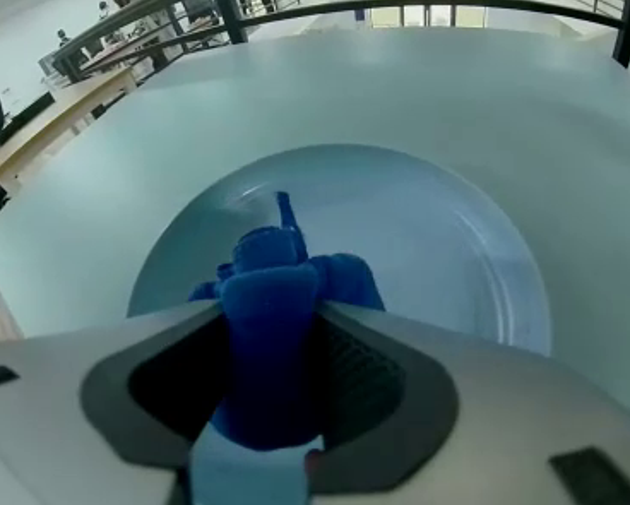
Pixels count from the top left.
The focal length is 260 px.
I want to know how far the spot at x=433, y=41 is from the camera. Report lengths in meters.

0.392

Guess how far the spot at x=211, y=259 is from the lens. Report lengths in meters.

0.200

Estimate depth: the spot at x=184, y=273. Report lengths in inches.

7.5

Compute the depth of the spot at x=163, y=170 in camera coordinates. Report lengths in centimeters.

28.6

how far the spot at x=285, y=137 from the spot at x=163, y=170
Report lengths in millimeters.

169

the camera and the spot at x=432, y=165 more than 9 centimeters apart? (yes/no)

Yes.

